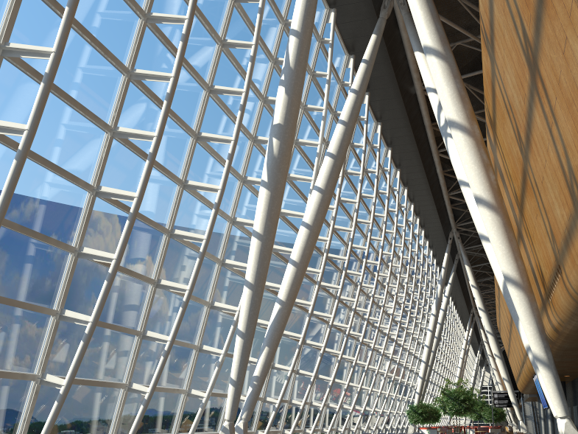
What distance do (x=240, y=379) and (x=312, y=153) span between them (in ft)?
30.7

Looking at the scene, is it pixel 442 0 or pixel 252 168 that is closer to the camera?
pixel 252 168

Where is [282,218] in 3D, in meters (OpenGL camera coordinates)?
(-0.20, -0.06, -20.11)

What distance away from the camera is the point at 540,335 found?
12.8 metres

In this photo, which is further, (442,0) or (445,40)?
(442,0)

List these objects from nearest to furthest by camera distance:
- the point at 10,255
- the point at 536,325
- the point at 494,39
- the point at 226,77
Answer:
the point at 494,39 < the point at 10,255 < the point at 536,325 < the point at 226,77

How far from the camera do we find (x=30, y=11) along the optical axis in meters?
10.0

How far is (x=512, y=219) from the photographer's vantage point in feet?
46.3

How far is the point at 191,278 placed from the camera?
13.6 metres

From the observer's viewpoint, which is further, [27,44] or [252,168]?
[252,168]

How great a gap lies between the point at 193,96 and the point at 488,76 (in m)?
6.32

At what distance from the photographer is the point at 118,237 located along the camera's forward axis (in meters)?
12.6

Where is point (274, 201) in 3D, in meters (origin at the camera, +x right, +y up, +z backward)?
(-0.32, 0.33, -14.71)

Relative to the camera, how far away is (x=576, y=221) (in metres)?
7.59

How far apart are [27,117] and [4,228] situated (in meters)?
1.69

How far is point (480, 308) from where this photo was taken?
143 feet

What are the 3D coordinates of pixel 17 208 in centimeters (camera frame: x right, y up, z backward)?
(-412, 11, -1017)

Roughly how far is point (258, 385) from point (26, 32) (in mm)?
9487

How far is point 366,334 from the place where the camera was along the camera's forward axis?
3324 centimetres

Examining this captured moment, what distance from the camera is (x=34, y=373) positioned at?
10905mm

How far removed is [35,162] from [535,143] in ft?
24.4

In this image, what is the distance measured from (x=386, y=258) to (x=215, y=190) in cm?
2193

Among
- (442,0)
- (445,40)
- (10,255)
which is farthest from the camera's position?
(442,0)
